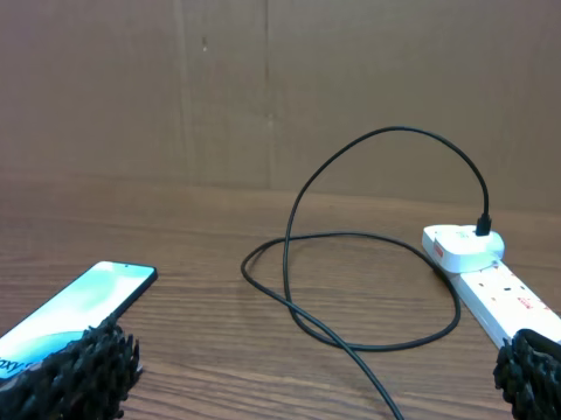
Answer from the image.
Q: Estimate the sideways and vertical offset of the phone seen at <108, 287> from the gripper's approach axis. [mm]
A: Left: 226 millimetres and down: 164 millimetres.
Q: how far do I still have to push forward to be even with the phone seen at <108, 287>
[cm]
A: Around 24.5 centimetres.
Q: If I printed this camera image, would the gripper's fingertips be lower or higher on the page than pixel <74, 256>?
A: Lower.
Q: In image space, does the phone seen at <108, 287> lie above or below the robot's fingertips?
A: Above.
